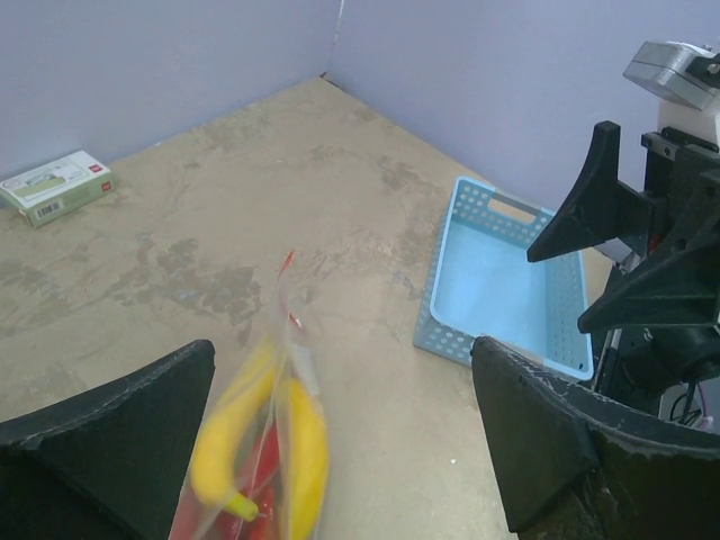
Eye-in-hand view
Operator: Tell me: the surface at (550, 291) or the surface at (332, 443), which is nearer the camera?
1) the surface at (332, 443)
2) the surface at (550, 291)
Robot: 1
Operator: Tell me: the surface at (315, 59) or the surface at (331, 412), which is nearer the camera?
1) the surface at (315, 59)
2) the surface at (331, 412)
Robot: 2
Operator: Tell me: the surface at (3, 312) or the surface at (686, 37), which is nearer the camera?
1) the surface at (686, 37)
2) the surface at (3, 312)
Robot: 2
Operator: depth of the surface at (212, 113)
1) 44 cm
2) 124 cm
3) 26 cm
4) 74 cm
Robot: 4
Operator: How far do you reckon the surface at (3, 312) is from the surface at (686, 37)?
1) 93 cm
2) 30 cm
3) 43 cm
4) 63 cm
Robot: 1
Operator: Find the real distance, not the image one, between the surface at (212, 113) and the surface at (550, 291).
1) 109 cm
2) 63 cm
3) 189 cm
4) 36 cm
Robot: 2
